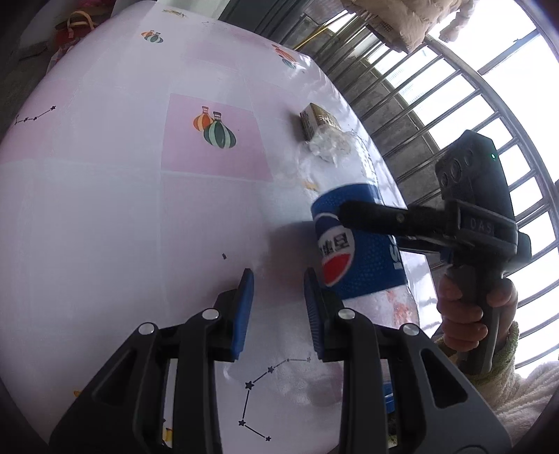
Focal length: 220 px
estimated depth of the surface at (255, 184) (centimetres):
17.0
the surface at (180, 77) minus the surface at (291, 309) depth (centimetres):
3.3
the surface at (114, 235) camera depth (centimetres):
9.2
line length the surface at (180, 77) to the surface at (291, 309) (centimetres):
24.8
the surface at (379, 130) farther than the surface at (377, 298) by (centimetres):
81.0
